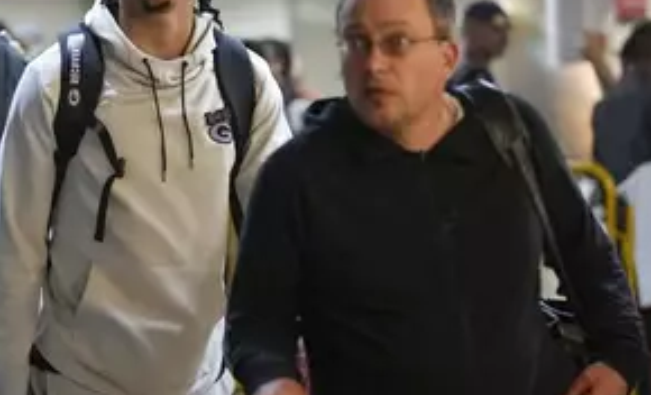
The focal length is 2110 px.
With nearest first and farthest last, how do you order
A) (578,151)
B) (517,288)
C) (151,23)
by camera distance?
1. (517,288)
2. (151,23)
3. (578,151)

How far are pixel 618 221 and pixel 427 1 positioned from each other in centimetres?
642

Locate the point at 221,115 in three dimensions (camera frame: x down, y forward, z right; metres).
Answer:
(-0.19, 4.79, -0.24)

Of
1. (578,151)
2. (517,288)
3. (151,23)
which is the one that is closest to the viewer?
(517,288)

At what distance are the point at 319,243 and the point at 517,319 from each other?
389 millimetres

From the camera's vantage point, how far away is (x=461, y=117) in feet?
13.0

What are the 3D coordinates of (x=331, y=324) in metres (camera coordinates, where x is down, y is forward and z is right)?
(0.23, 3.89, 0.01)

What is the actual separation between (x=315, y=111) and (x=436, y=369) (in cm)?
57

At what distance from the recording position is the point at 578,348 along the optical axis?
4110mm

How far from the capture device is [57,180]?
471cm

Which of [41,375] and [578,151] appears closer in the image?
[41,375]

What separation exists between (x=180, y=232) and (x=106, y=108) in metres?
0.32

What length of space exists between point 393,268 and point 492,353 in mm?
239

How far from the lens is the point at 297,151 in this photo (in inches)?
155

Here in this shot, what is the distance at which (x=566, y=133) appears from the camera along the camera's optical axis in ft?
42.8

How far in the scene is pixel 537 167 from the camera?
13.2 feet

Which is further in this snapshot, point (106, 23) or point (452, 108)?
point (106, 23)

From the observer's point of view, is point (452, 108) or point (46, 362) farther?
point (46, 362)

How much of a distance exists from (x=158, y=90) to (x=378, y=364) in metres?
1.12

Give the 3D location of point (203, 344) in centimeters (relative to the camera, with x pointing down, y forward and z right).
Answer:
(33, 478, -28)

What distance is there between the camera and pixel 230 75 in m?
4.85

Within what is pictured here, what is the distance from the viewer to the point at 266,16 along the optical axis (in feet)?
80.2

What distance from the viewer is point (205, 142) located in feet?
15.6
